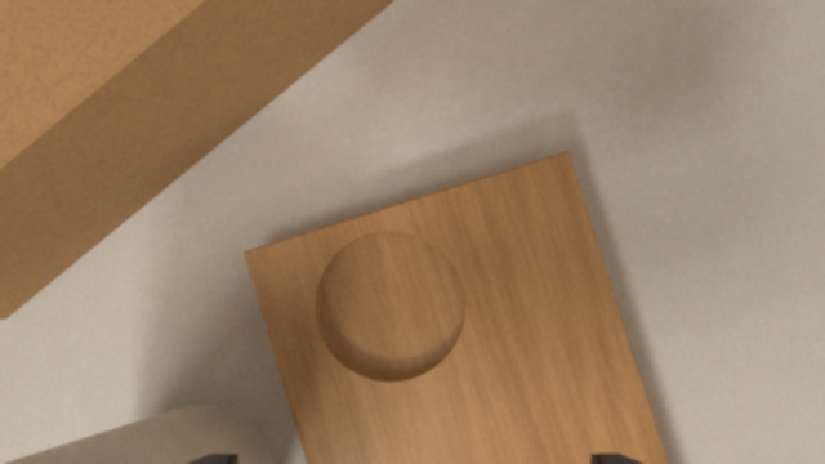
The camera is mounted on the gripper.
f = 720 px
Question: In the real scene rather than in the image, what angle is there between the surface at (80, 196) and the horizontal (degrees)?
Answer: 90

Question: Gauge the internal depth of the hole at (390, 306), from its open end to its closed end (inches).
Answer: 0.3

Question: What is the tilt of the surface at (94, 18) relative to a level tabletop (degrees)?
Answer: 0

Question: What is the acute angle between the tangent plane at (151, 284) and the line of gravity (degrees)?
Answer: 90

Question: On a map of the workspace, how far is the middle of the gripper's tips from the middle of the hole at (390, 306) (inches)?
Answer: 1.0

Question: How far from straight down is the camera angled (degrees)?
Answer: 3

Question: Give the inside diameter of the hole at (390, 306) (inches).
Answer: 1.7

